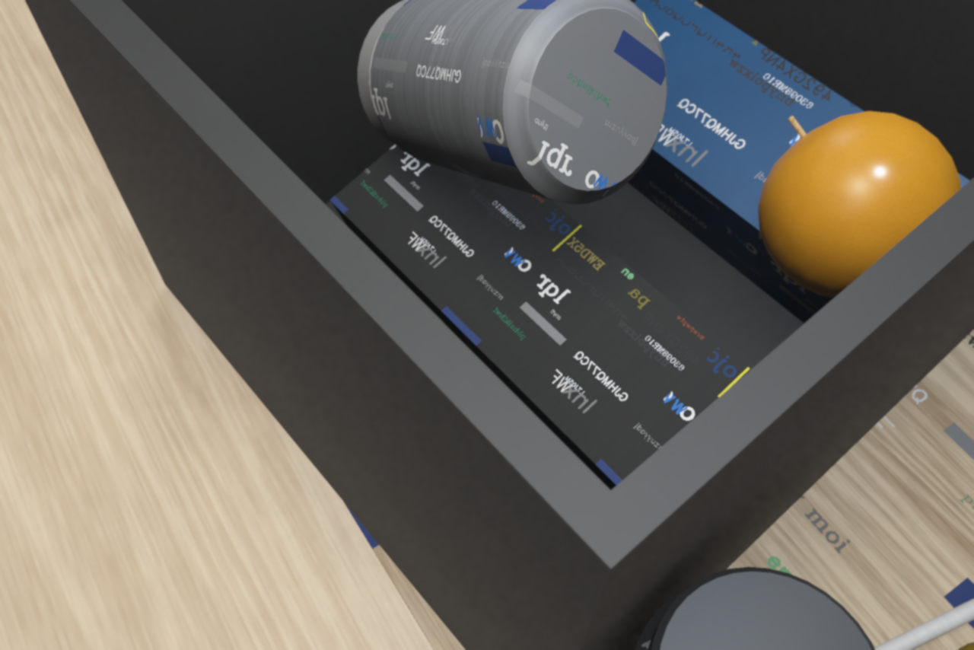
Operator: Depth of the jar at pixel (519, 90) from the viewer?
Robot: 293 millimeters.
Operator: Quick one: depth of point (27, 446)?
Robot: Its depth is about 438 millimeters.
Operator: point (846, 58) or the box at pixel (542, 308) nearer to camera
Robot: The box at pixel (542, 308) is closer to the camera.
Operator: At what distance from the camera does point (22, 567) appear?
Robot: It's about 405 millimeters away.
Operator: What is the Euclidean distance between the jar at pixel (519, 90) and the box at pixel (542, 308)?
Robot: ~112 millimeters
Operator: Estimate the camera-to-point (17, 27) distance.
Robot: Around 604 millimeters.
